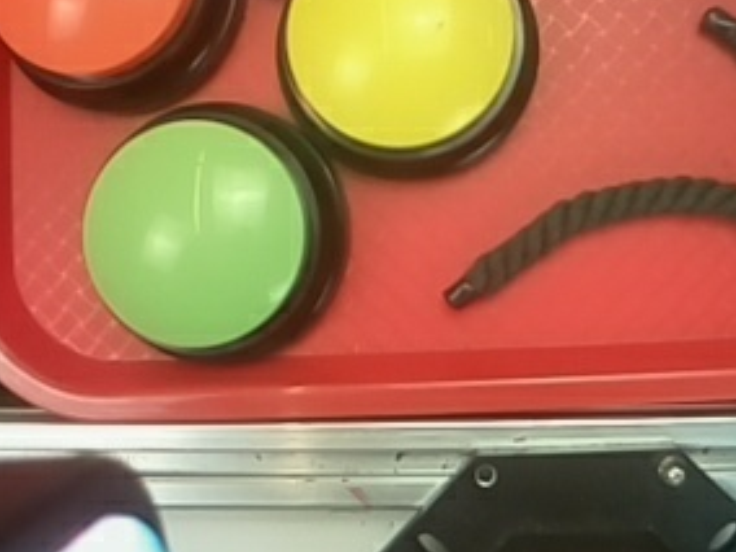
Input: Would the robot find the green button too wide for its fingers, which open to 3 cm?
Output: Yep.
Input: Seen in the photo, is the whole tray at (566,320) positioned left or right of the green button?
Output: Right.
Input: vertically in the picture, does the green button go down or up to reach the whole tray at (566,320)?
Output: Down.
